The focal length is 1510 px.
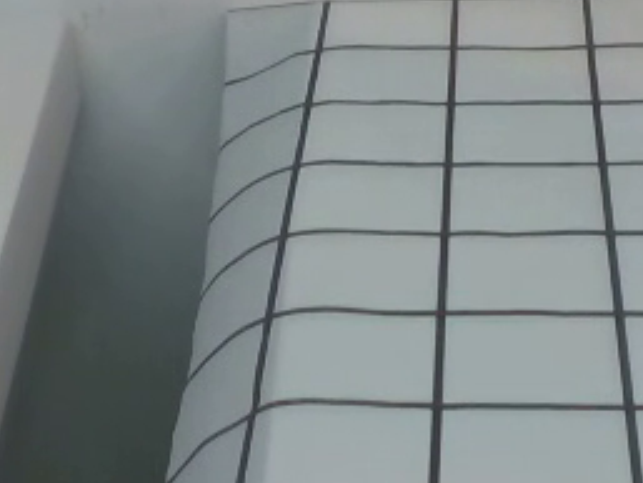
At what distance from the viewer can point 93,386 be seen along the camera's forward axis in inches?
25.72

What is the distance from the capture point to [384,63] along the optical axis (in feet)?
1.687

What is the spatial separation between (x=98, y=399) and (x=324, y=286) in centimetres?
27.0

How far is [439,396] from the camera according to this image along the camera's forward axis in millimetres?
369

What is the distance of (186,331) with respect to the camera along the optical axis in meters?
0.635

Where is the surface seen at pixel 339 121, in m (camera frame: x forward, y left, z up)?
(0.485, -0.006, 0.038)

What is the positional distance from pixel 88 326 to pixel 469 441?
0.313 metres

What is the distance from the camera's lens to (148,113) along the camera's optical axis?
1.923 ft

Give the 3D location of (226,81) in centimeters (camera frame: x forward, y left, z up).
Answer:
(52.7, 3.2, 5.4)

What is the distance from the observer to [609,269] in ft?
1.341

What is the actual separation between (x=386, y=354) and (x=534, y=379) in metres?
0.039

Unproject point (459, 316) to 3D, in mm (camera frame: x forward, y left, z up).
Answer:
(395, -36, -20)

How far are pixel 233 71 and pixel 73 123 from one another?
0.210 feet

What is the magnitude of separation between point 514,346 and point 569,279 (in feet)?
0.107

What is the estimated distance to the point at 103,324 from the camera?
63.6 centimetres

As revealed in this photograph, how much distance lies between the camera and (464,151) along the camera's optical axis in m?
0.464

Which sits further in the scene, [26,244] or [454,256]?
[26,244]

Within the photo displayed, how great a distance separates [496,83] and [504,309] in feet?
0.401

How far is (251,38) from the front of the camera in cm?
54.4
